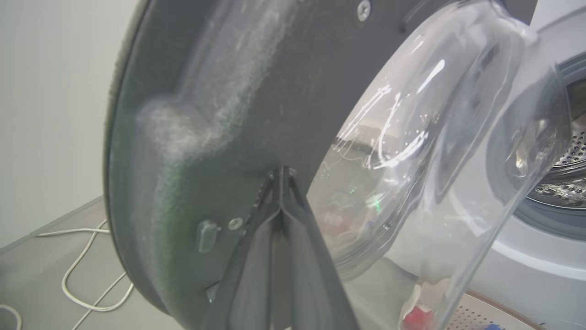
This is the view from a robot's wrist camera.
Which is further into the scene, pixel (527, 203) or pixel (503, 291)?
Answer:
pixel (503, 291)
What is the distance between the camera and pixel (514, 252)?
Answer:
0.435 metres
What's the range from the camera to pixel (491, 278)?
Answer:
0.472 metres
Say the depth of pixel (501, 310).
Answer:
0.438 metres
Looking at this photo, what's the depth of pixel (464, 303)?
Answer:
0.464 metres
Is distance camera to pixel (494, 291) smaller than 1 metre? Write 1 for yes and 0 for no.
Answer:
1
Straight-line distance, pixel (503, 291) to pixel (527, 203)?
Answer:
0.222 metres
